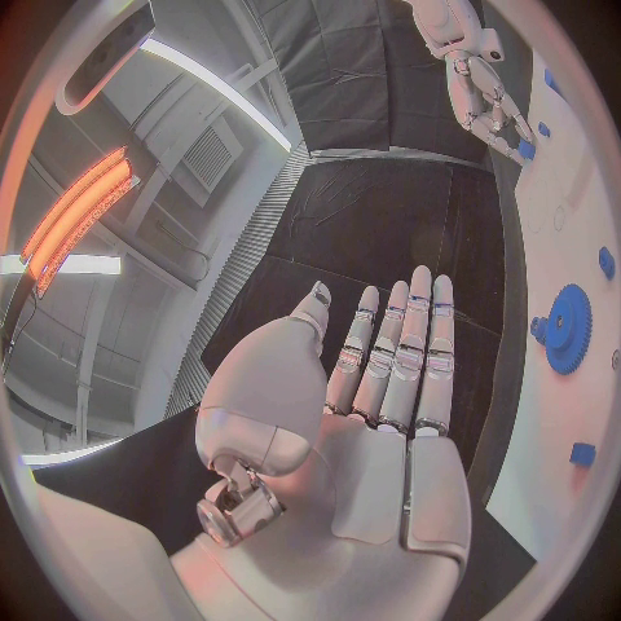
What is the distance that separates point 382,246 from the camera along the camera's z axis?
772 millimetres

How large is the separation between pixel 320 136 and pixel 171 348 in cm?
199.6

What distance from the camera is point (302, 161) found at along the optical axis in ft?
4.63

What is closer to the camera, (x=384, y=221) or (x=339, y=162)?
(x=384, y=221)

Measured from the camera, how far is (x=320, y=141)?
113.2 centimetres

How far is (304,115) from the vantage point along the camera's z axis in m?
0.98

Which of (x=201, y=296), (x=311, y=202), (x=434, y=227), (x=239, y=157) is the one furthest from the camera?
(x=239, y=157)

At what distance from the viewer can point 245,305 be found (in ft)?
3.40

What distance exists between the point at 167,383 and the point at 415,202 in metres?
2.17

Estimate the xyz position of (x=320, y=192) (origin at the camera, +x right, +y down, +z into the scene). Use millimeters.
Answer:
(51, -670, 1107)

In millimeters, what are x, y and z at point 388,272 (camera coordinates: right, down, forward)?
(333, -144, 721)

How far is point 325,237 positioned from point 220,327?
79.3 cm

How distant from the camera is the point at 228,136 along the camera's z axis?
1.51m

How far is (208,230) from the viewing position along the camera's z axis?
5.304 ft

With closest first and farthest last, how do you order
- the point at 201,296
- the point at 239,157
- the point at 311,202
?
1. the point at 311,202
2. the point at 201,296
3. the point at 239,157

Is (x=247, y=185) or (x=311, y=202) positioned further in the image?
(x=247, y=185)

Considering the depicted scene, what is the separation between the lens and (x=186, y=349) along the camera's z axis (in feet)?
4.10

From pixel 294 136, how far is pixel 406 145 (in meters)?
1.22

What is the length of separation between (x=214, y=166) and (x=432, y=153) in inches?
82.40

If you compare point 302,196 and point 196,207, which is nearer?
point 302,196

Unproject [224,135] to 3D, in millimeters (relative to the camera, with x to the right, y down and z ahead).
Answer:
(-1008, -1628, 1467)

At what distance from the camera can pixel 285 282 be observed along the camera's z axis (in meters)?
0.97

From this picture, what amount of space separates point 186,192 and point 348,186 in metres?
1.66
